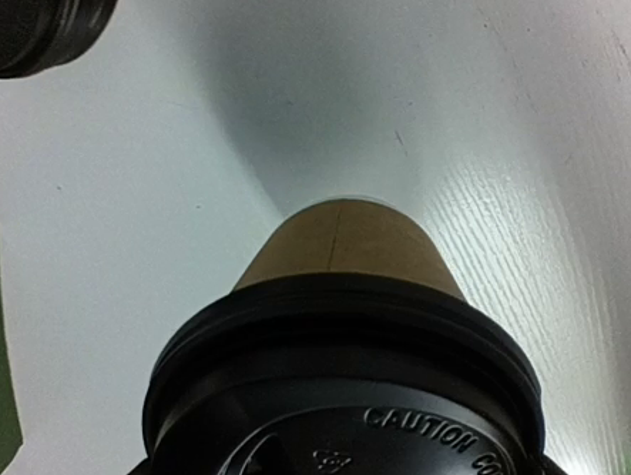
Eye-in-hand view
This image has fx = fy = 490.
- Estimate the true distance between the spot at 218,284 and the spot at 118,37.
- 127 mm
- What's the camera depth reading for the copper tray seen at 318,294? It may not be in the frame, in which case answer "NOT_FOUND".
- NOT_FOUND
